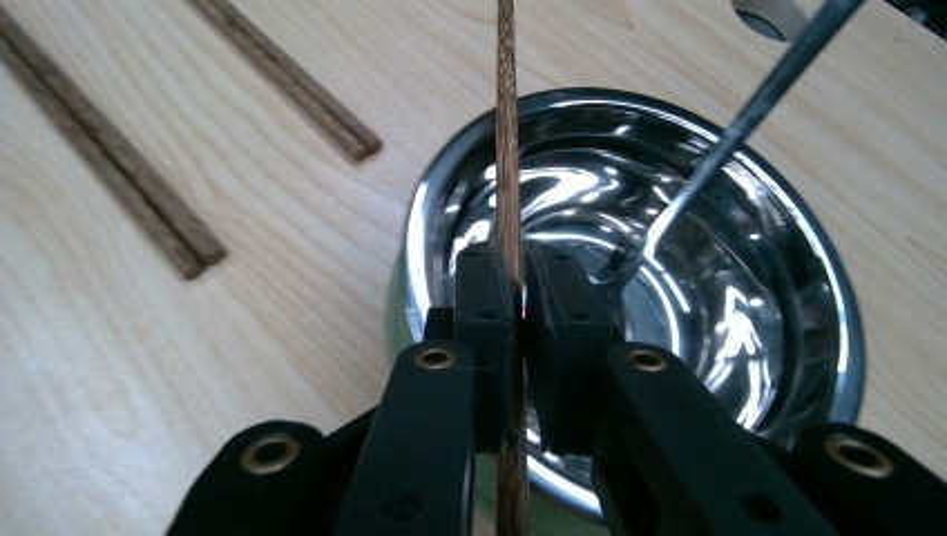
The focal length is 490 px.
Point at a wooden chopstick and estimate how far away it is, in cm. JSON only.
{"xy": [193, 249], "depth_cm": 17.2}
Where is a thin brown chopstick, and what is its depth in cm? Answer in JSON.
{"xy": [510, 456], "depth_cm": 8.5}
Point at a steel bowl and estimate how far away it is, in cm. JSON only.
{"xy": [738, 295], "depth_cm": 16.8}
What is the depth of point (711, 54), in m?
0.27
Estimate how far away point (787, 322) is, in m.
0.15
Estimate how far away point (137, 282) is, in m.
0.17
